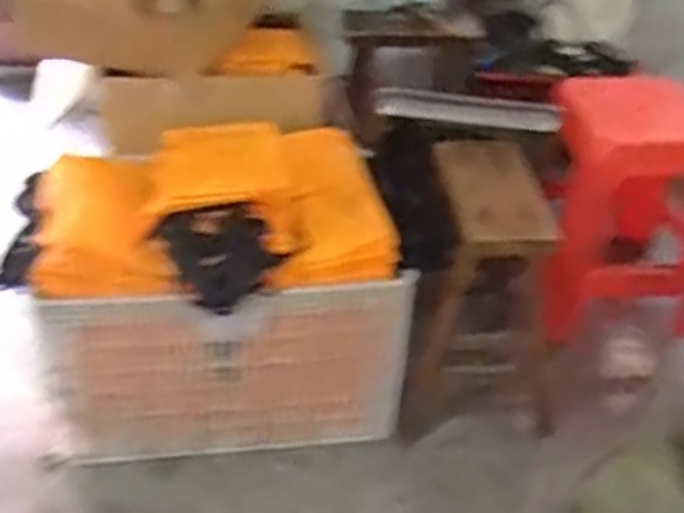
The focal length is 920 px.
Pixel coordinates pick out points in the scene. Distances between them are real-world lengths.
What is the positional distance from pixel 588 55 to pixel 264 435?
1.089m

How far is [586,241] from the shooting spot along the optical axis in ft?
5.839

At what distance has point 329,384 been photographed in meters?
1.557

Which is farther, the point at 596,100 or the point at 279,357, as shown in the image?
the point at 596,100

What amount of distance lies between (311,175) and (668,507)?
800 mm

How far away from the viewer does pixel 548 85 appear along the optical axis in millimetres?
1915

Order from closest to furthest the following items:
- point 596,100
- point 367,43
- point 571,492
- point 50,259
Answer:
point 50,259 → point 571,492 → point 596,100 → point 367,43

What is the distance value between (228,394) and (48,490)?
0.333 metres

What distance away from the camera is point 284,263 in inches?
56.57

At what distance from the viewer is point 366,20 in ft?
6.689

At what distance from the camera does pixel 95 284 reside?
1.416 m

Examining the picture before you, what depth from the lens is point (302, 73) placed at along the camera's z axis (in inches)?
70.43

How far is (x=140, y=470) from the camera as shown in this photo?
163.4 centimetres

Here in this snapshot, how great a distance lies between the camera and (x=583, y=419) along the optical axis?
162.2cm

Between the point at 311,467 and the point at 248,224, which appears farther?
the point at 311,467

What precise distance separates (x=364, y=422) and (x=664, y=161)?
72.1cm

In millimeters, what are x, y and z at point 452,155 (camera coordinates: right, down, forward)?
(189, -173, 1576)

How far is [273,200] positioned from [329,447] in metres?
0.455

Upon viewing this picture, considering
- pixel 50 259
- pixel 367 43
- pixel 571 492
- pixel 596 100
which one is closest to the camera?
pixel 50 259

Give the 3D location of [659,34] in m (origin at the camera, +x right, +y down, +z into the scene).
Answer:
(0.816, -0.571, 2.356)

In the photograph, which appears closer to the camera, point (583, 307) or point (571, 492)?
point (571, 492)

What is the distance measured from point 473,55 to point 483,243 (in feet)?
1.964

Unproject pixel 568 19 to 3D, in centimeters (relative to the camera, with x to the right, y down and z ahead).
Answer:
(49.6, -52.0, 201.2)
